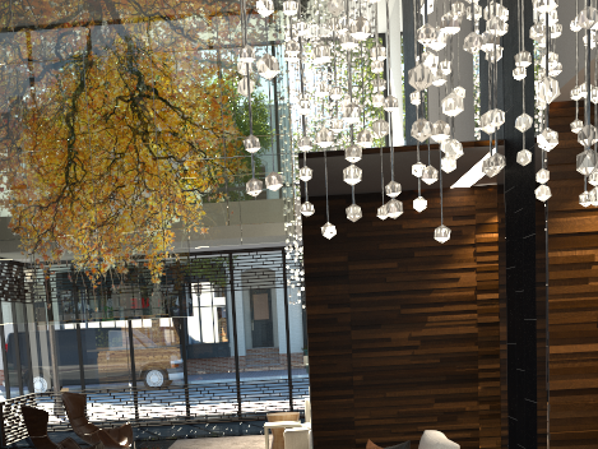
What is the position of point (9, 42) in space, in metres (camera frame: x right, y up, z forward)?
(-1.93, 1.16, 7.86)

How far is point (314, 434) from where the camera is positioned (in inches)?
449

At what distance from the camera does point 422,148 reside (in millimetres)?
8935

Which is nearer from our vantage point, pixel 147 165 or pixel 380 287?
pixel 147 165

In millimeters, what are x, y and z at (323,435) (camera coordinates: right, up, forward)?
(265, -2146, 11406)

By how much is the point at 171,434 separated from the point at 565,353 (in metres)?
3.12

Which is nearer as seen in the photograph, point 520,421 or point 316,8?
point 520,421

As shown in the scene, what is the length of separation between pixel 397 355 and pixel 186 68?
4670 mm

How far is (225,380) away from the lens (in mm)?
8580

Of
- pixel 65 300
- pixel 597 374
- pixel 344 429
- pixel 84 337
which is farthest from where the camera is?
pixel 344 429

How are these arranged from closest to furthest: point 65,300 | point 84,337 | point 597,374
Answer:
point 597,374 < point 65,300 < point 84,337

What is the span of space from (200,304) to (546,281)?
2.71 m

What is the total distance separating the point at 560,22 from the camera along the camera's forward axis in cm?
699

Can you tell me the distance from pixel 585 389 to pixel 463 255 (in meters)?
4.45

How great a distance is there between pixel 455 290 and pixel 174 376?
3970 millimetres

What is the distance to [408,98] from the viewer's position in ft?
28.8

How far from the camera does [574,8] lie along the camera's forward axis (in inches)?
263

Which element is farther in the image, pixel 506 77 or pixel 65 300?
pixel 506 77

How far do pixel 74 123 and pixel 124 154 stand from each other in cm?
39

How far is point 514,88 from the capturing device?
27.4 ft

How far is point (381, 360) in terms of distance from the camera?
11.5m

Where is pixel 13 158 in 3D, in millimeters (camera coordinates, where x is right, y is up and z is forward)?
(-1940, 430, 7798)

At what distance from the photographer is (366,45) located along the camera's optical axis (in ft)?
28.9
